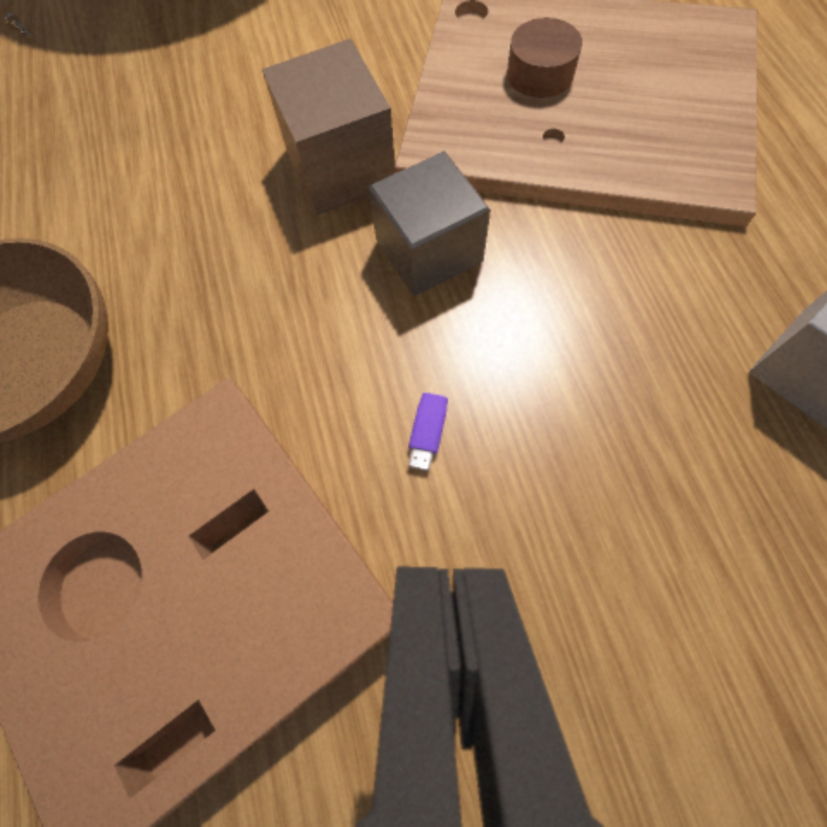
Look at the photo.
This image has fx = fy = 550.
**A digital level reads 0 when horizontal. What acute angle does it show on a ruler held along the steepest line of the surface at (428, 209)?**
0°

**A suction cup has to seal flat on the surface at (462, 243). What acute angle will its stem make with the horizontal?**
0°

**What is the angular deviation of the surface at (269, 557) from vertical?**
90°

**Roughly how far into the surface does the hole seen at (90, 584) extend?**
1 cm

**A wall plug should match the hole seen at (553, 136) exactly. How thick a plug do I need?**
1 cm

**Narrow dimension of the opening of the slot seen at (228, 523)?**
1 cm

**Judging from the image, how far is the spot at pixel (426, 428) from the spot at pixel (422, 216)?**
8 cm

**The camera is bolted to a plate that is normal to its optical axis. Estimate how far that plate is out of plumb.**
69°

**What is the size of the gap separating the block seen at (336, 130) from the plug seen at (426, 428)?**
10 cm

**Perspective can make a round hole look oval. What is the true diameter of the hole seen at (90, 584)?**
3 cm

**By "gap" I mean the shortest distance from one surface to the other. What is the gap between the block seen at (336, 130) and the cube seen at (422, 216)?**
2 cm

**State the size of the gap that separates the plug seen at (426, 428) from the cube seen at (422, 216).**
5 cm

